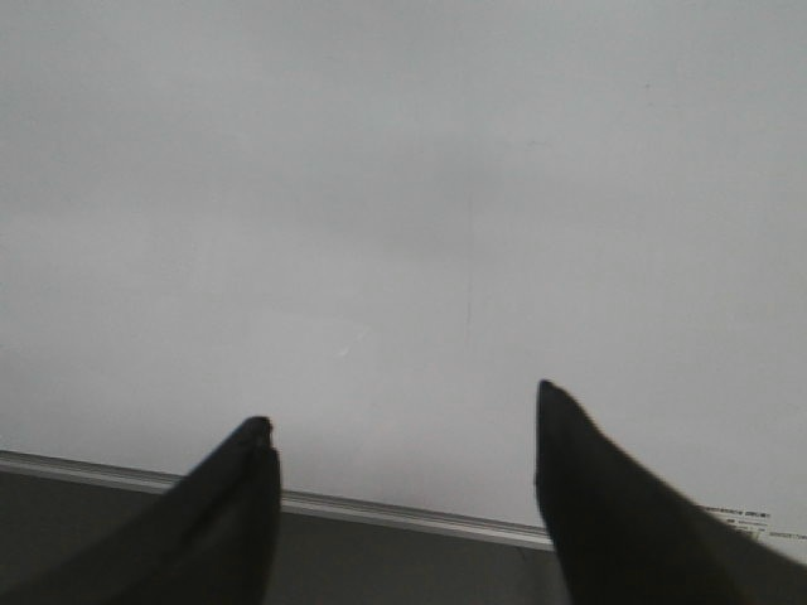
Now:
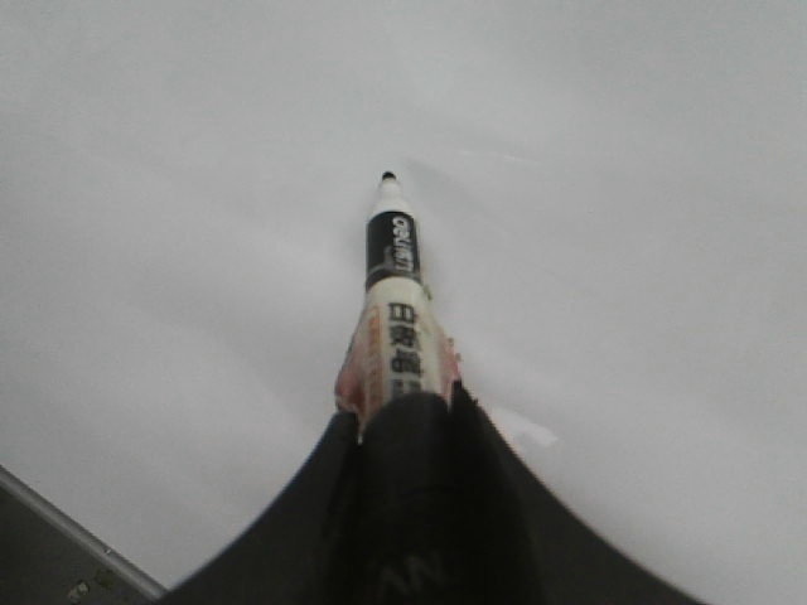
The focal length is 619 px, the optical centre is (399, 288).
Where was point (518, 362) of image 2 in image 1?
[154, 66]
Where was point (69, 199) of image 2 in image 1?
out of view
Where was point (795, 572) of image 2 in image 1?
[367, 137]
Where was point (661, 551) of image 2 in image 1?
[295, 167]
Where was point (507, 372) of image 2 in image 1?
[149, 76]
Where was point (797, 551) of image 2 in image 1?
[361, 120]
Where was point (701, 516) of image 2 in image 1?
[302, 124]
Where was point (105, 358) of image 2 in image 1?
out of view
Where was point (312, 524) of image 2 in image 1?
on the gripper
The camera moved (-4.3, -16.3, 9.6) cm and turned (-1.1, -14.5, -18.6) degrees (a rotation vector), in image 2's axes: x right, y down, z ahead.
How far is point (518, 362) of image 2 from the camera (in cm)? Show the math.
Same point in image 1: (154, 66)
Lens distortion: small
Corrected for the turn = (154, 66) rotated by (1.1, 14.5, 18.6) degrees = (398, 25)
Shift in y = 25 - 362 = -337 px
Pixels from centre = 25 - 288 = -263 px
Depth = (focal length * move down - pixels from centre * move ahead) / shift = (619 * (-16.3) - (-263) * 9.6) / (-337) = (-10089.7 - (-2524.8)) / (-337) = -7564.9 / (-337) = 22.4 cm
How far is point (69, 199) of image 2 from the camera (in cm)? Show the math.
Same point in image 1: out of view, so can't triangulate
Depth by eye ≈ 28.6 cm
